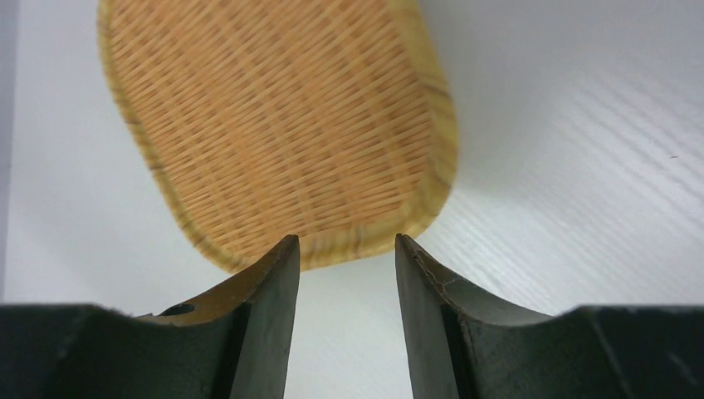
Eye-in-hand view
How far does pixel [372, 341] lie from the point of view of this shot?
about 9.3 inches
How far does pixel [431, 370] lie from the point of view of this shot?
about 3.2 inches
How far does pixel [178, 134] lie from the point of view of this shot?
about 9.1 inches
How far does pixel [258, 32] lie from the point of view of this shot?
about 7.2 inches
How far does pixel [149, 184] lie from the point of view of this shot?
about 11.3 inches
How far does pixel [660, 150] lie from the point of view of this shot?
about 5.4 inches
